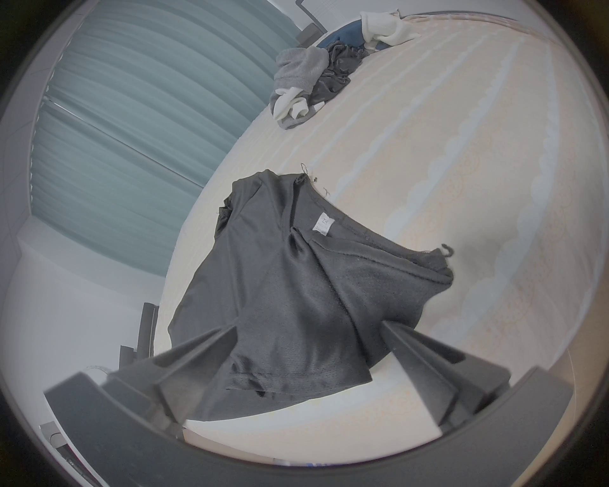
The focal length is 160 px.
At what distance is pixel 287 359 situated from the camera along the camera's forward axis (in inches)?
4.57

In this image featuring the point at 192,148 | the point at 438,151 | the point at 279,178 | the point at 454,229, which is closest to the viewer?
the point at 454,229

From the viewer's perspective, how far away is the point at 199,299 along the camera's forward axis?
30.6 cm

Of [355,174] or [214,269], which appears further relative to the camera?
[214,269]

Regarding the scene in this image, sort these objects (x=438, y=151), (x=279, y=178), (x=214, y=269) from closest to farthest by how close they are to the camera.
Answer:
(x=438, y=151)
(x=279, y=178)
(x=214, y=269)

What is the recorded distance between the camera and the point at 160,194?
129.6cm

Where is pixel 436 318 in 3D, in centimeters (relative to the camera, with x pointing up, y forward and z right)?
(-4.3, 7.4, 7.7)

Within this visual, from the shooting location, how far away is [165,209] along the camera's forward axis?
141.0cm

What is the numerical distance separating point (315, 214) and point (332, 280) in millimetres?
83

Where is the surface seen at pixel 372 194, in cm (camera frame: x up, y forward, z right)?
(4.4, 13.8, 6.1)

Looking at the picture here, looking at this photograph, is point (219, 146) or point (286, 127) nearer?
point (286, 127)

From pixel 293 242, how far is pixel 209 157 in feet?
5.335

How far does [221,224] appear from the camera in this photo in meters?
0.349

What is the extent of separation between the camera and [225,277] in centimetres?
25.5

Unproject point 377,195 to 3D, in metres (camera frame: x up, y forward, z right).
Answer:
(0.042, 0.133, 0.065)

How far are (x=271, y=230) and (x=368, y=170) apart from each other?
0.136m

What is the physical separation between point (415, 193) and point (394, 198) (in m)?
0.017

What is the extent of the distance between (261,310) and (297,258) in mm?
71

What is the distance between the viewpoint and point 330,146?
20.8 cm

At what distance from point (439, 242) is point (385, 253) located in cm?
3.7

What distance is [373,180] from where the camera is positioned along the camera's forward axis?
14.2 cm

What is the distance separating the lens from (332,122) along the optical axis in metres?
0.234
